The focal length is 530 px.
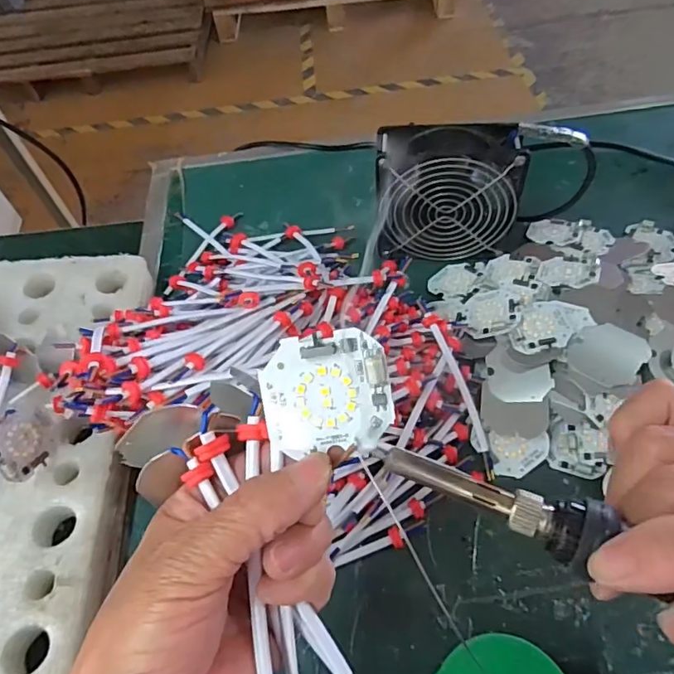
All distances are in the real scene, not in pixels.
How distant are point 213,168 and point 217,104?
1576mm

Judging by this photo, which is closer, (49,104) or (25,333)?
(25,333)

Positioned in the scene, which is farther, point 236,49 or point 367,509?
point 236,49

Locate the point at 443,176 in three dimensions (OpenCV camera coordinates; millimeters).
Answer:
(87, -130, 429)

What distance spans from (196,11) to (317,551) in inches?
96.82

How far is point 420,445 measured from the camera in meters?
0.376

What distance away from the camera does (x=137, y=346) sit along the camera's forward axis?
0.338 m

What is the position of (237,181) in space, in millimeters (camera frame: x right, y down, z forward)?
(-111, -174, 591)

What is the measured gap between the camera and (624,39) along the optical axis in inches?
83.26

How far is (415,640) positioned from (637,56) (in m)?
2.504

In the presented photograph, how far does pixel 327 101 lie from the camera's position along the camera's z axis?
189.9cm

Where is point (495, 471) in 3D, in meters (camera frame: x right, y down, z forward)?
(0.114, 0.096, 0.383)

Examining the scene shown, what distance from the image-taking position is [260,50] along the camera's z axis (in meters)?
2.162

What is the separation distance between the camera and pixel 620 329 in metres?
0.386

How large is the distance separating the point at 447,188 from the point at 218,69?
6.579 feet

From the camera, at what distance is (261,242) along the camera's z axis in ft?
1.688

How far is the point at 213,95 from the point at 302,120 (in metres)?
0.463

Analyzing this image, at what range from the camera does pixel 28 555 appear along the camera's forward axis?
1.146ft

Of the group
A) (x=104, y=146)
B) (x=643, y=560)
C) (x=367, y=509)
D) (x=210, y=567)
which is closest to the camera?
(x=643, y=560)

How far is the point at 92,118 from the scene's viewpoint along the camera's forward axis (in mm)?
2040

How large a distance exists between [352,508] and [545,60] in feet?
6.935

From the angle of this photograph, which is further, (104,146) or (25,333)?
(104,146)

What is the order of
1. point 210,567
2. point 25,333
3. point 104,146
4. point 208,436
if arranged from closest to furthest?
point 210,567 < point 208,436 < point 25,333 < point 104,146
